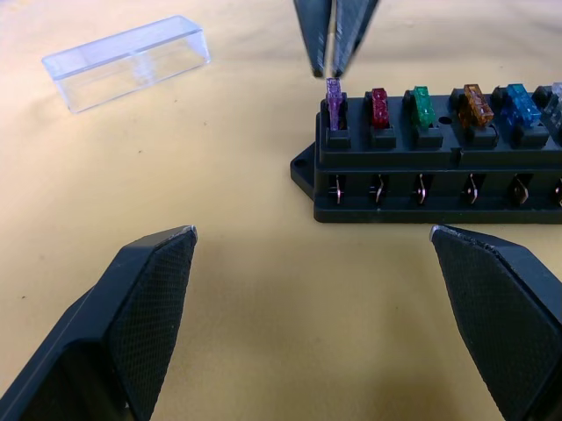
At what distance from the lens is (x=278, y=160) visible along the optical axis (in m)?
0.159

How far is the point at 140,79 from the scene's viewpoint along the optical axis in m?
0.215

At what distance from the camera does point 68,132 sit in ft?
0.612

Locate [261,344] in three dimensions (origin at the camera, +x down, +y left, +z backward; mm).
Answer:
(41, 6, -103)

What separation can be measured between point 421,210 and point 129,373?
0.342 feet

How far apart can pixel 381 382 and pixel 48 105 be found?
0.749ft

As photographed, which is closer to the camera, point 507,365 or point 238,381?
point 507,365

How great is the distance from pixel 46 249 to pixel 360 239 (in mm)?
122

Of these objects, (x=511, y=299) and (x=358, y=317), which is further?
(x=358, y=317)

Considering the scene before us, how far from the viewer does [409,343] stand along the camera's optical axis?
0.324 feet

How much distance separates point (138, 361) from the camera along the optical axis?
0.065 meters

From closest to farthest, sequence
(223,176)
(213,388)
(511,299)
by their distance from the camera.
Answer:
(511,299) → (213,388) → (223,176)

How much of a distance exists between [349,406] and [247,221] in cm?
7.3

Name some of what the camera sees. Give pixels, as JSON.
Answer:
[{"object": "clear cover", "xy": [128, 63]}]

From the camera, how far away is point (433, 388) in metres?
0.089

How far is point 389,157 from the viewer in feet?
0.384

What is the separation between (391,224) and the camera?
13.1cm

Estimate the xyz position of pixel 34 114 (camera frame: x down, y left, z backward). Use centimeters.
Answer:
(-5.4, 14.3, -20.0)
